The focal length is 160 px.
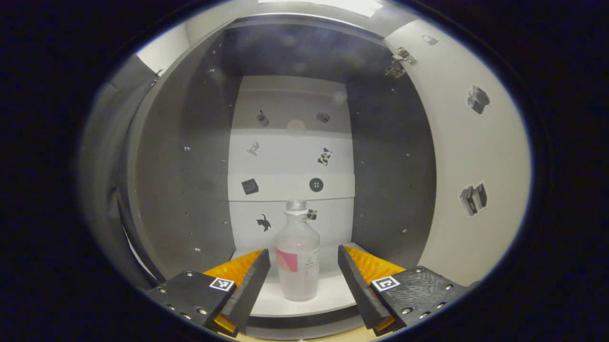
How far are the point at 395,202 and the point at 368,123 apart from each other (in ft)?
0.79

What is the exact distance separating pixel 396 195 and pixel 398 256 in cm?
14.8

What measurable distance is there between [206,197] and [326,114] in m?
0.42

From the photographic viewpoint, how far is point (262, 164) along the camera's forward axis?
396 mm

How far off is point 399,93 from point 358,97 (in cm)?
19.3

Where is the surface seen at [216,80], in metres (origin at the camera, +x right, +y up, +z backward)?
(-0.173, 0.211, -0.212)

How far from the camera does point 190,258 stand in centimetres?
13.2

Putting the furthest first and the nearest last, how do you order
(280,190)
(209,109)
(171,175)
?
(280,190) → (209,109) → (171,175)

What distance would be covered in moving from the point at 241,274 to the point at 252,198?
30.7cm

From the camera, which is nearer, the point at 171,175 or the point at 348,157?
the point at 171,175

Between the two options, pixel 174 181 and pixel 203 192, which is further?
pixel 203 192

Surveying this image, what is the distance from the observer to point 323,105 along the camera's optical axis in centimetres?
45.1

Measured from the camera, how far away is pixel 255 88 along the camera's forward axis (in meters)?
0.41

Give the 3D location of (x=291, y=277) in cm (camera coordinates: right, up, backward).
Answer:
(-1.5, -16.3, -16.2)

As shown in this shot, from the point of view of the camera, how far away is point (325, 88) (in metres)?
0.46

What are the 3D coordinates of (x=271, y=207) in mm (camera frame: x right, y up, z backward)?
(-83, -103, -390)

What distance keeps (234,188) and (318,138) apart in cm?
28.7

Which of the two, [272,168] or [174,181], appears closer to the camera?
[174,181]

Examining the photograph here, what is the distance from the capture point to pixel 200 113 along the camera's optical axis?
0.615 feet

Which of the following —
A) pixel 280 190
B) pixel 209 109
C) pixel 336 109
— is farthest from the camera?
pixel 336 109

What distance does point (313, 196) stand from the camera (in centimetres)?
41.2

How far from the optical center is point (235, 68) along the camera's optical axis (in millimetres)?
296

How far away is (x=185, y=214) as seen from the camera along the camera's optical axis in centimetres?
15.3
